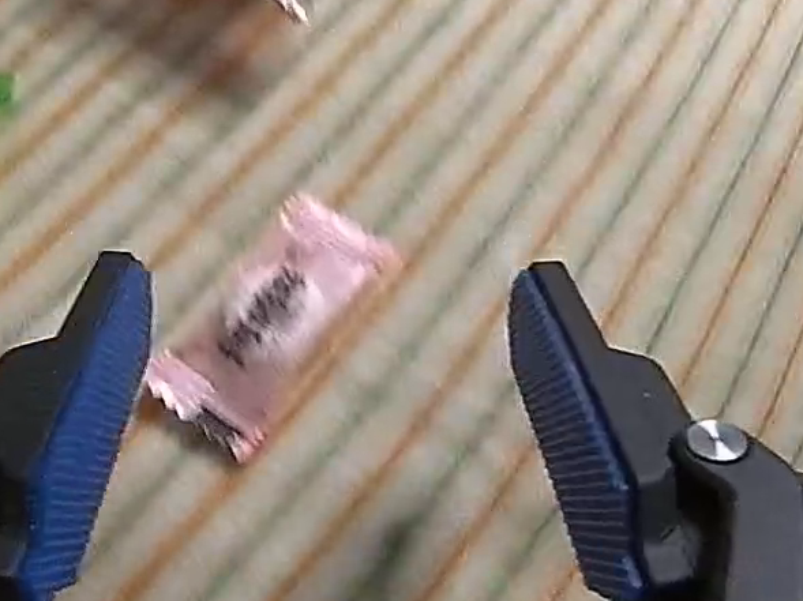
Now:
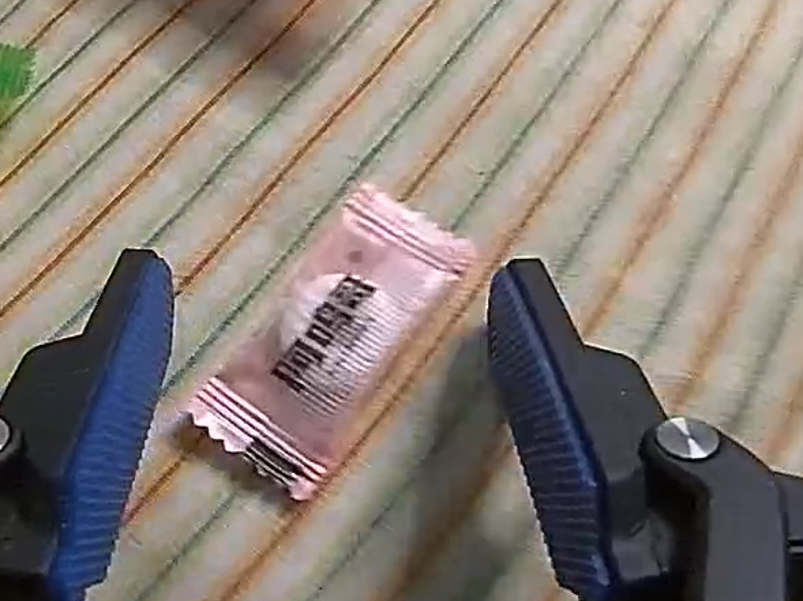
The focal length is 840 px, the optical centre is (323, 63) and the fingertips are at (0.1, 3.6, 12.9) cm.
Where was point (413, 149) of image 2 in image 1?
[342, 165]
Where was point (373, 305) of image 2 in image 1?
[304, 294]
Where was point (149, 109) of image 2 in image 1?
[115, 128]
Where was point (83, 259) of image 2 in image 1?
[58, 258]
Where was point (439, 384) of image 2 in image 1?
[362, 363]
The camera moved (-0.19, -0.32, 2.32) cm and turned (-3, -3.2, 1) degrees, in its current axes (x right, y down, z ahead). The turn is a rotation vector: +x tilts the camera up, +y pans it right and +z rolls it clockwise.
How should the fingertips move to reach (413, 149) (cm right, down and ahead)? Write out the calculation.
Same point in image 1: (342, 165)
Lens distortion: small
Without the rotation = (342, 165) rotated by (3, 3.2, -1) degrees = (390, 120)
Disparity in y = 120 - 149 = -29 px
Pixels from centre = 120 - 63 = 57 px
Depth = (focal length * move down - pixels from centre * move ahead) / disparity = (840 * (-0.32) - 57 * 2.32) / (-29) = (-268.8 - 132.24) / (-29) = -401.04 / (-29) = 13.8 cm
Right of the camera = (x - centre x) * depth / focal length = (413 - 323) * 13.8 / 840 = 1.5 cm
Down from the camera = (y - centre y) * depth / focal length = (149 - 63) * 13.8 / 840 = 1.4 cm
Offset = (right, down, depth) - fingertips = (1.5, 1.4, 13.8) - (0.1, 3.6, 12.9) = (1.4, -2.2, 0.9) cm
Is that point where the fingertips would close? no
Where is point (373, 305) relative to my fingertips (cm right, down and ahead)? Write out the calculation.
Same point in image 1: (304, 294)
Lens distortion: small
Without the rotation = (304, 294) rotated by (3, 3.2, -1) degrees = (354, 247)
Disparity in y = 247 - 305 = -58 px
Pixels from centre = 247 - 63 = 184 px
Depth = (focal length * move down - pixels from centre * move ahead) / disparity = (840 * (-0.32) - 184 * 2.32) / (-58) = (-268.8 - 426.88) / (-58) = -695.68 / (-58) = 12.0 cm
Right of the camera = (x - centre x) * depth / focal length = (373 - 323) * 12.0 / 840 = 0.7 cm
Down from the camera = (y - centre y) * depth / focal length = (305 - 63) * 12.0 / 840 = 3.5 cm
Offset = (right, down, depth) - fingertips = (0.7, 3.5, 12.0) - (0.1, 3.6, 12.9) = (0.6, -0.1, -0.9) cm
Is that point where the fingertips would close? yes
